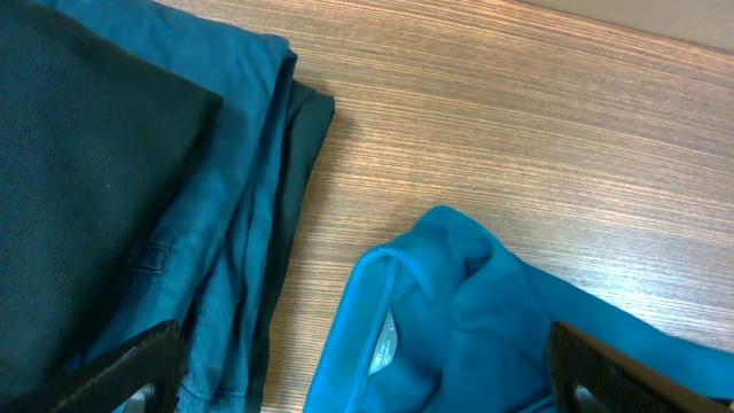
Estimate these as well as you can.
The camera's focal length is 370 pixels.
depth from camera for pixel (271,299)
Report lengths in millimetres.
238

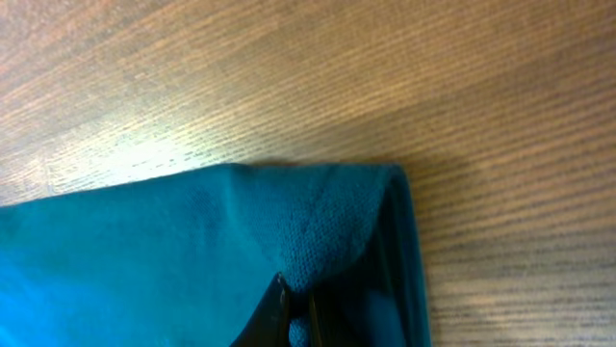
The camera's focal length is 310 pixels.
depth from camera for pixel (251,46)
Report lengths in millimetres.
135

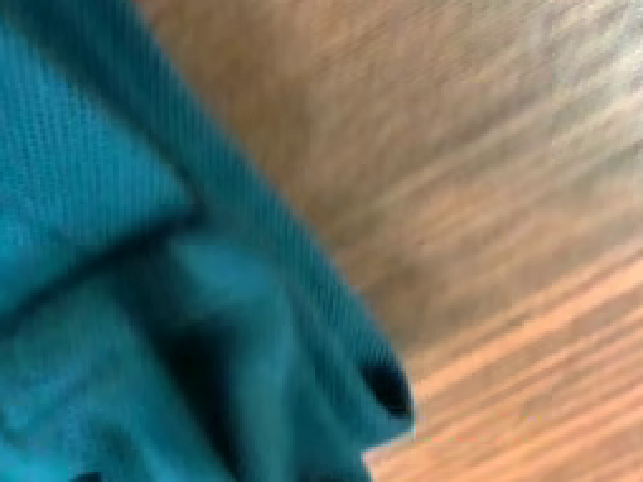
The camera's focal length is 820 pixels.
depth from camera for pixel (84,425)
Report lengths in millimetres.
127

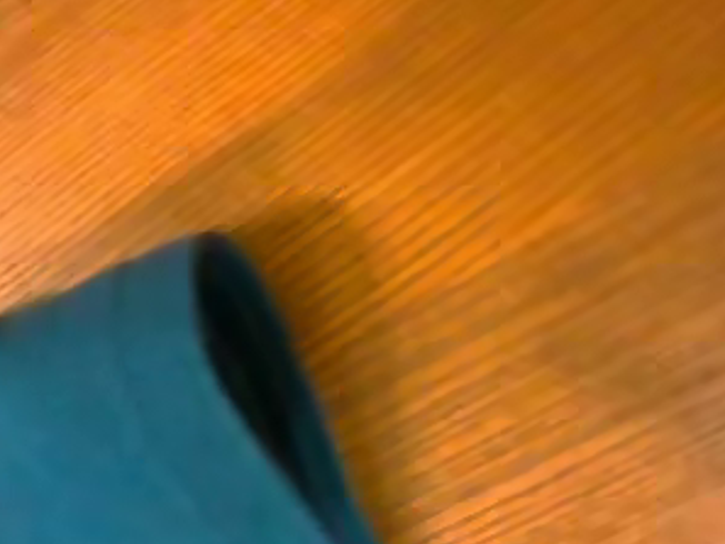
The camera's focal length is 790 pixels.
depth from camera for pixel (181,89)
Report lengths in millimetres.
174

